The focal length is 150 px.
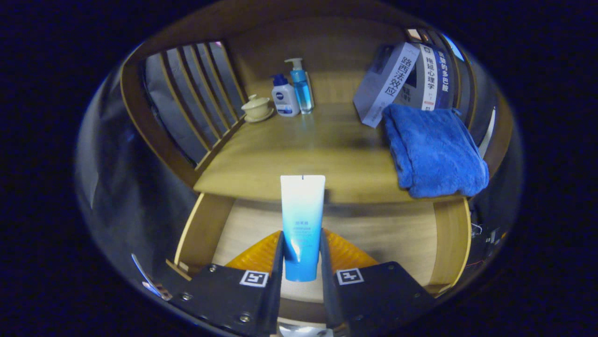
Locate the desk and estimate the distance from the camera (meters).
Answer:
[299, 154], 0.274 meters

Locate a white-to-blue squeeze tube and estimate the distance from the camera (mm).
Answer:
[302,224], 122 mm

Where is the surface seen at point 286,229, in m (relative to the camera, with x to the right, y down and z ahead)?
(-0.014, 0.054, 0.123)

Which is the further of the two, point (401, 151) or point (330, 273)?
point (401, 151)

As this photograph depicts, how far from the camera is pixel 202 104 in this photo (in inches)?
10.22

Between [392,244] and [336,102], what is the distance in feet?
1.498

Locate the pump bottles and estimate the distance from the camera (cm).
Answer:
(287,101), 34.6 cm

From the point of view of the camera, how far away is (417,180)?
148 millimetres

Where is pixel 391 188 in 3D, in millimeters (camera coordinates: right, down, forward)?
(125, 23, 189)

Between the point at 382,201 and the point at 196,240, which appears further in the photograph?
the point at 196,240

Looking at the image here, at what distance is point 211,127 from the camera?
0.310m

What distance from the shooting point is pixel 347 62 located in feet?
0.968

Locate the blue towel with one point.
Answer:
(434,150)

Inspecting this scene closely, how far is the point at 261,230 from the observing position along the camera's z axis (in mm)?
296

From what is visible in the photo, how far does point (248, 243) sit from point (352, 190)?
244mm

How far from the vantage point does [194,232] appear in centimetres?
21.6

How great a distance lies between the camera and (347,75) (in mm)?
332

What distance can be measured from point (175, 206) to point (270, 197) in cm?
62.0

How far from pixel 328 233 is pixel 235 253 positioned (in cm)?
25.3

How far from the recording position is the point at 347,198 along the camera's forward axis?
195 mm

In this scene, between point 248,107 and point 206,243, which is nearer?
point 206,243

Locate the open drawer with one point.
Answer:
(448,234)
